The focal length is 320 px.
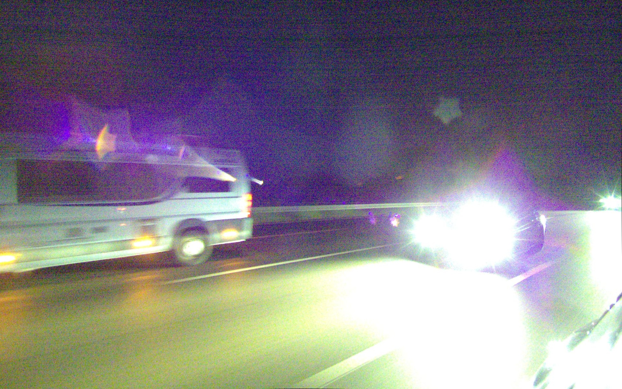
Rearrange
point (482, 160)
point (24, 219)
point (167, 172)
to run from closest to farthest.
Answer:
point (24, 219) → point (167, 172) → point (482, 160)

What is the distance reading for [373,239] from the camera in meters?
10.4

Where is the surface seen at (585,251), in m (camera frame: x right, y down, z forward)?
(7.27, 1.52, 8.40)

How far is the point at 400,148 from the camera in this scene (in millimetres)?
36093

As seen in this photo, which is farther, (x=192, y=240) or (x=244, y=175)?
(x=244, y=175)

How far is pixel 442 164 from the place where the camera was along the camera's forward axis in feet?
134

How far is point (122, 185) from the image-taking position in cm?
591

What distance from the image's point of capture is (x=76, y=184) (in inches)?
212

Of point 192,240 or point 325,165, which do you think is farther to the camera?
point 325,165

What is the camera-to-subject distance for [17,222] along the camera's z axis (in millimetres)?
4925

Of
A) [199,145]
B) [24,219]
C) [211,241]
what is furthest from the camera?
[199,145]

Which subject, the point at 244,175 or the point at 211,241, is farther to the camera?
the point at 244,175

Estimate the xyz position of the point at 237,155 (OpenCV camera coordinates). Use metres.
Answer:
(-1.61, -0.78, 7.46)

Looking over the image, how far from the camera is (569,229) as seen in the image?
13.6m

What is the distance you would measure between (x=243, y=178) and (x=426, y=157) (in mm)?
38837

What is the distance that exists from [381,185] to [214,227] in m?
25.1

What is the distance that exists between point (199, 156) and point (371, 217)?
1517cm

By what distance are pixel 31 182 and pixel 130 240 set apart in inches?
67.0

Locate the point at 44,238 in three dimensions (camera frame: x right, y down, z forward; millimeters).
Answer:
(-4175, 735, 5125)

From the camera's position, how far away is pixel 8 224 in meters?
4.87

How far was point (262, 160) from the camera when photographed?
7.86 metres

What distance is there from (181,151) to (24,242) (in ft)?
9.51

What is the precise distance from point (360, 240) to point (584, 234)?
27.8 ft
